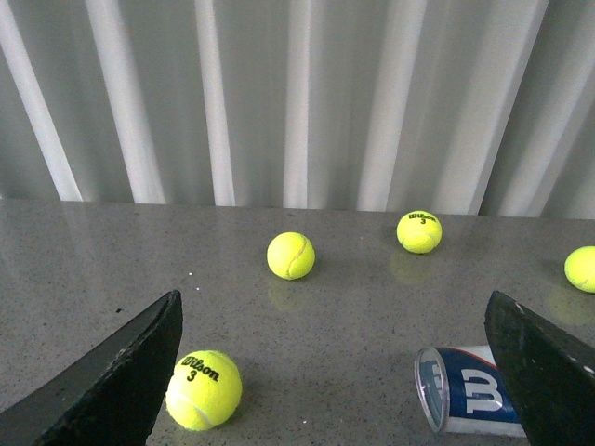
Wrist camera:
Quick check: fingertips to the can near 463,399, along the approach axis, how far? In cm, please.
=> 11.0
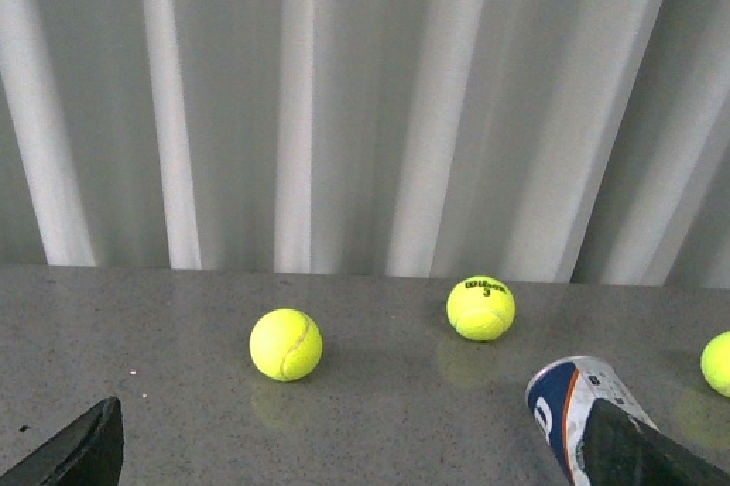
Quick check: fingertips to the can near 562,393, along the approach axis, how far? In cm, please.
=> 23.4
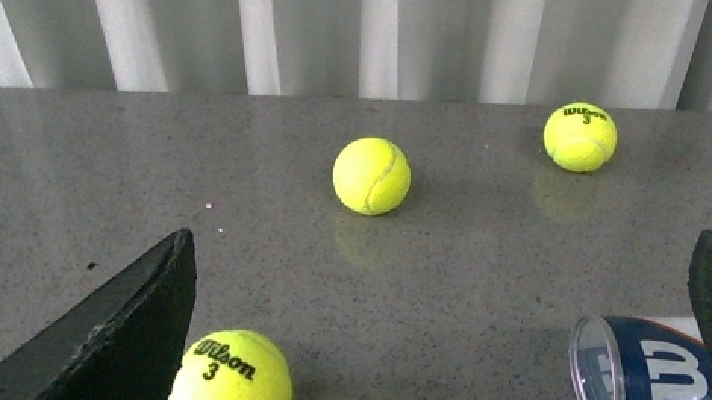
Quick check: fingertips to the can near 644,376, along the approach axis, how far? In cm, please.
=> 12.5
